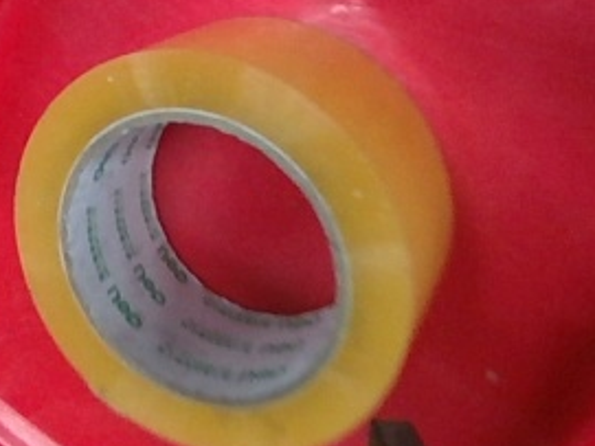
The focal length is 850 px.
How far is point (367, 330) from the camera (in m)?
0.201
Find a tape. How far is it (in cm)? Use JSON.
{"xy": [229, 378], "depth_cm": 23.5}
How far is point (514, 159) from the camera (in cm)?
22.1
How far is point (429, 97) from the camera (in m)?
0.227
